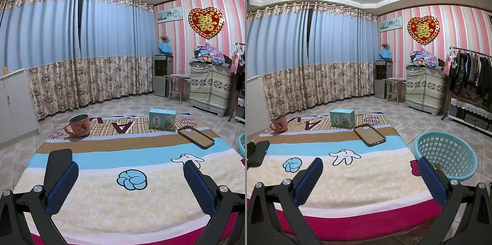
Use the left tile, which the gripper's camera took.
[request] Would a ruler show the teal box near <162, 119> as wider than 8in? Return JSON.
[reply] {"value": false}
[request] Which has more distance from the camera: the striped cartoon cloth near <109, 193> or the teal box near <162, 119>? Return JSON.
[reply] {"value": "teal box"}
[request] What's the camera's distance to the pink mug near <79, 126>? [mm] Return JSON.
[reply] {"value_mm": 446}
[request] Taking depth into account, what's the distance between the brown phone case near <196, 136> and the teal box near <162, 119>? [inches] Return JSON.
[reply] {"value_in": 6.0}
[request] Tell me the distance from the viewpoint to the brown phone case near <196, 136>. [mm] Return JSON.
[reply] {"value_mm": 444}
